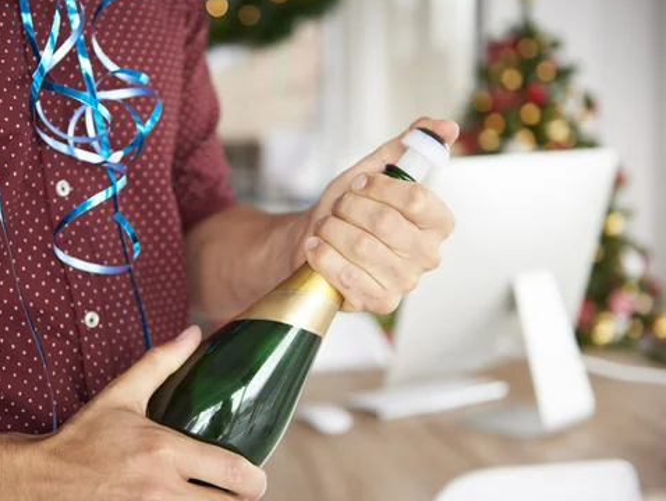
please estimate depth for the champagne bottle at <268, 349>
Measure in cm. About 81 centimeters from the camera.
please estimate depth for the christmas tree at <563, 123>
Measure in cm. About 257 centimeters from the camera.
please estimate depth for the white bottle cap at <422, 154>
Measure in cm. About 76 centimeters from the camera.
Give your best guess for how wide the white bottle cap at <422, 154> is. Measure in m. Around 0.03 meters across.
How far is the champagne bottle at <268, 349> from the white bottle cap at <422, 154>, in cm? Estimated: 17 centimeters.
